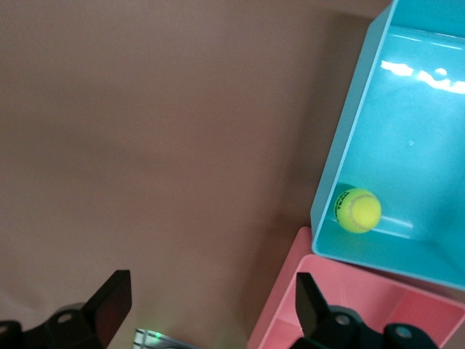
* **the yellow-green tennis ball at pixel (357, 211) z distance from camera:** 16.1 inches.
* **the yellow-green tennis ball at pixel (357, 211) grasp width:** 2.6 inches.
